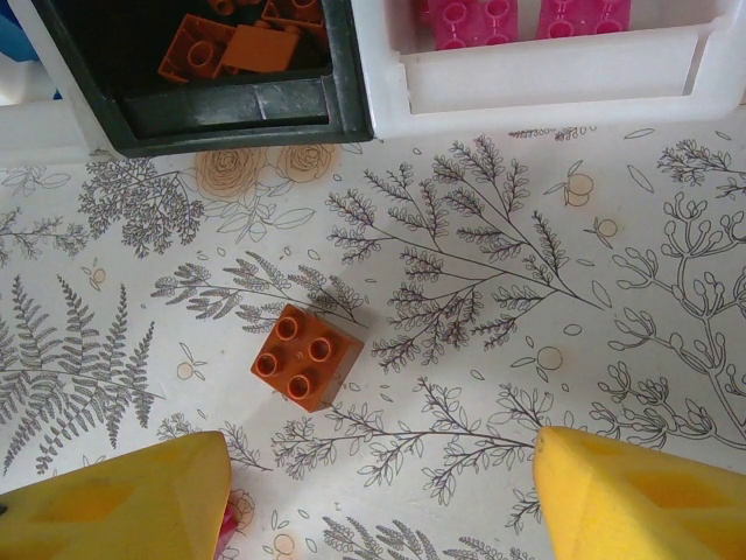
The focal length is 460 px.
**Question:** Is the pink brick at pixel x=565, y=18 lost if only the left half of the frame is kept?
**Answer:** yes

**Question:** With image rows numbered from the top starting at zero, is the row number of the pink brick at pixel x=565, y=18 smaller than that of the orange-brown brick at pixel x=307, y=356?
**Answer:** yes

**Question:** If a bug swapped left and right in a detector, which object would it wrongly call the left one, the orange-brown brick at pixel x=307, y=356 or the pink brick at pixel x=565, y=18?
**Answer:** the pink brick

